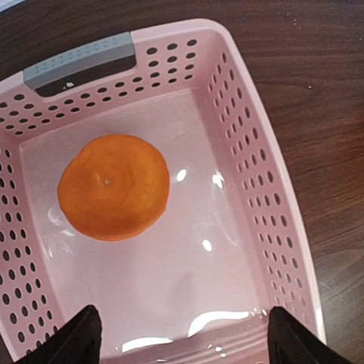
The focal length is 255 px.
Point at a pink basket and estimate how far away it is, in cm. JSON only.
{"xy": [243, 174], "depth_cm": 19.8}
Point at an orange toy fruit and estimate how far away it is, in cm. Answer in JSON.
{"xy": [113, 186], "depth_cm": 16.1}
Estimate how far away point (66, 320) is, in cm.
20.1
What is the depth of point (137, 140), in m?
0.169
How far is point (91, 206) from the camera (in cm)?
16.1
